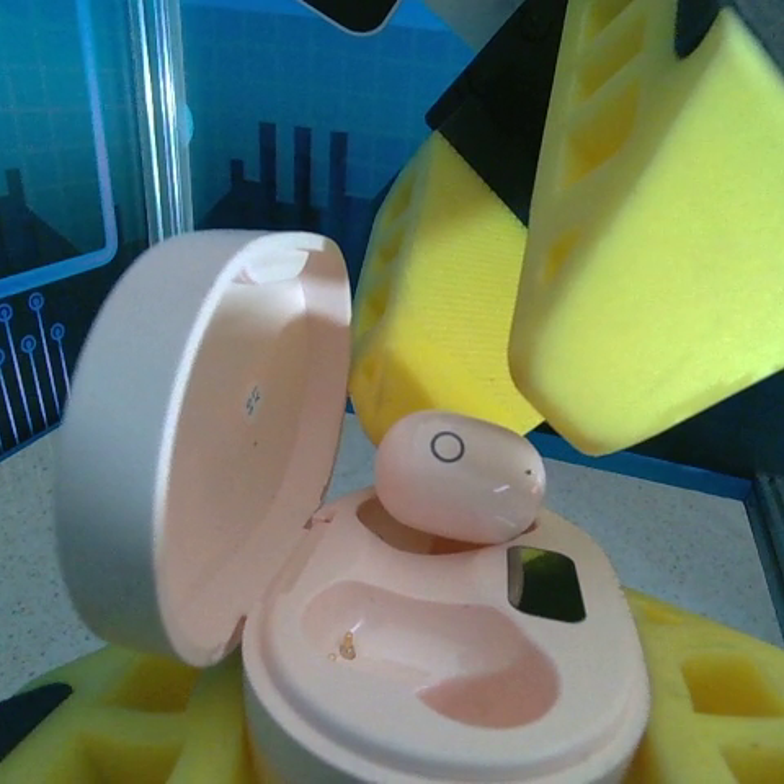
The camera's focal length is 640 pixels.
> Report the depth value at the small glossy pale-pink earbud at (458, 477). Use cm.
7.6 cm
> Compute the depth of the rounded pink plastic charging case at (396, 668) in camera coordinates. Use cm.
6.8 cm
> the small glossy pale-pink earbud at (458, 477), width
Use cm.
1.5 cm
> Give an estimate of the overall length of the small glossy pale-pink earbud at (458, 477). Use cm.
2.2 cm
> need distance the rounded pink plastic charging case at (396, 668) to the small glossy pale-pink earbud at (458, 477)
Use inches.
0.9 in
